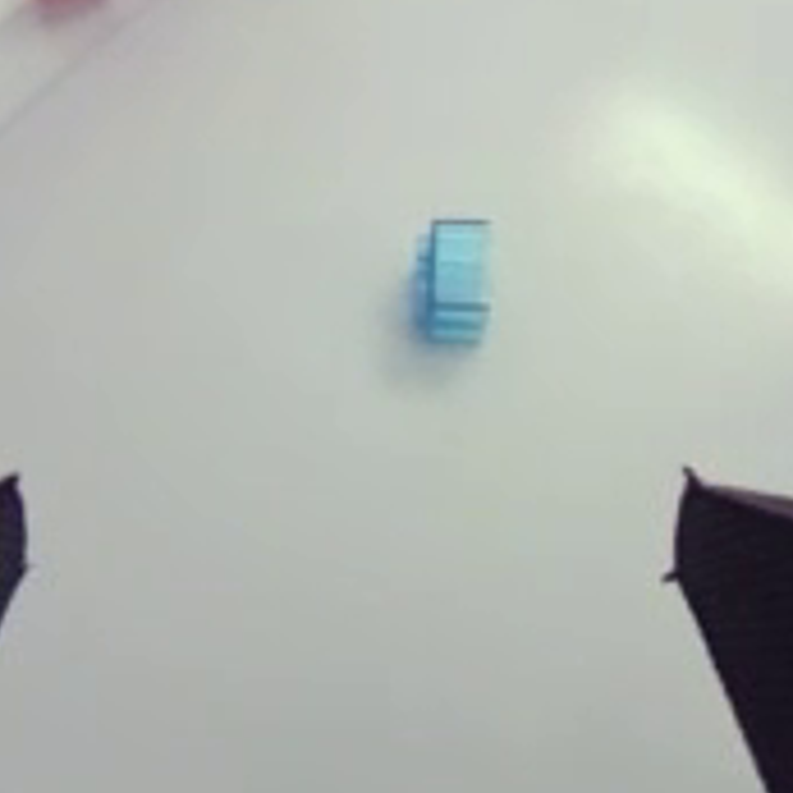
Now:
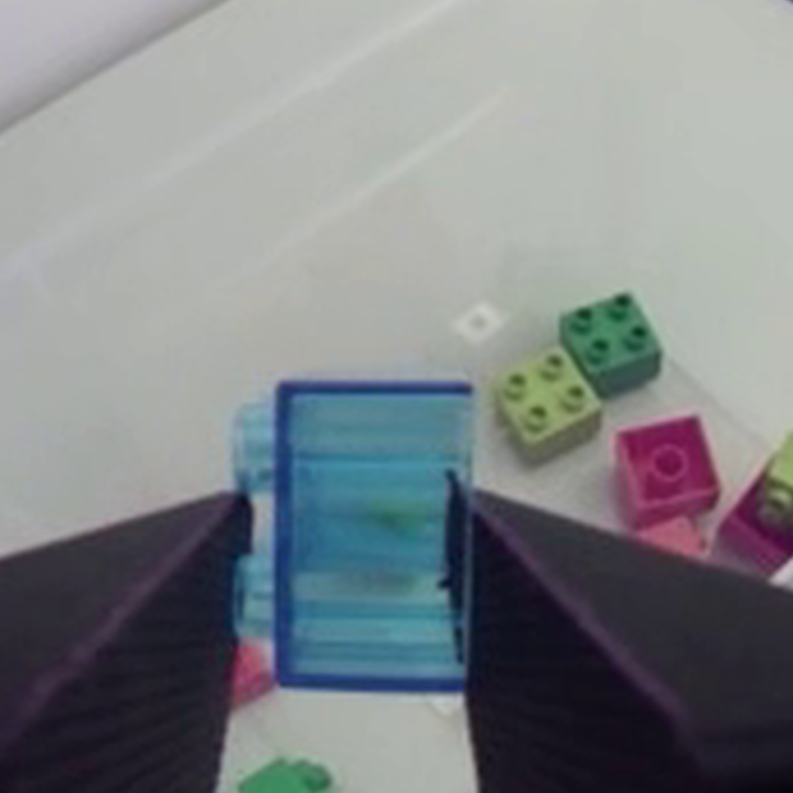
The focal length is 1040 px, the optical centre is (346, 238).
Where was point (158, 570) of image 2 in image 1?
on the gripper
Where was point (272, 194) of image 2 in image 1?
out of view
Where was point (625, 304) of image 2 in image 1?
out of view
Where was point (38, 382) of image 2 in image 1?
out of view
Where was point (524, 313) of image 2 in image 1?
out of view
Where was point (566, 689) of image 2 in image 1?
on the gripper
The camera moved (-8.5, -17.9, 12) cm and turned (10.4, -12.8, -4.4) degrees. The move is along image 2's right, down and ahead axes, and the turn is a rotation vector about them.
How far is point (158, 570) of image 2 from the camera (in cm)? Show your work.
Match in image 1: it moves with the camera, so can't triangulate
Estimated depth ≈ 7.5 cm
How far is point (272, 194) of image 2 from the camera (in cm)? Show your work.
Match in image 1: out of view, so can't triangulate
Estimated depth ≈ 28.6 cm
